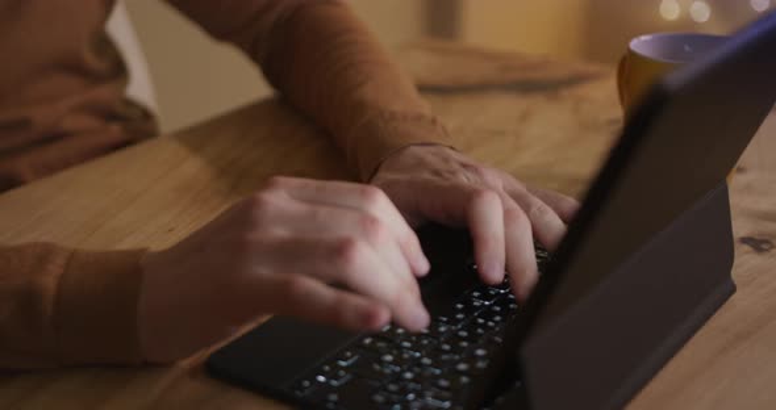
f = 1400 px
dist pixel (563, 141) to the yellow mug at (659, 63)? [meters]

0.23 m

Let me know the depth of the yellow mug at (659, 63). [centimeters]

106 cm

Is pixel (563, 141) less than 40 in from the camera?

nope

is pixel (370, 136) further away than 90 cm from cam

yep

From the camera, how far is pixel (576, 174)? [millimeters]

1206 mm

